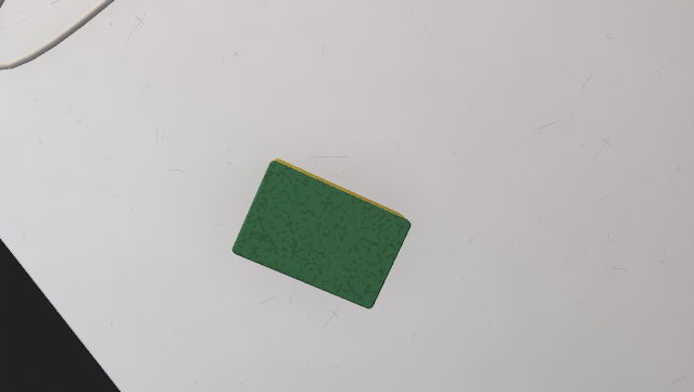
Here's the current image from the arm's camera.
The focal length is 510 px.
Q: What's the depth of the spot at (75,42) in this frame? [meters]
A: 0.296 meters
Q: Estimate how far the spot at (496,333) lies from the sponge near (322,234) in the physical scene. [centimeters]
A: 14.4 centimeters
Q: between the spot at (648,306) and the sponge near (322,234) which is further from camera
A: The spot at (648,306)
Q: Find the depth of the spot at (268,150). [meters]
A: 0.311 meters
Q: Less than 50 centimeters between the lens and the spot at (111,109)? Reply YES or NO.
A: YES
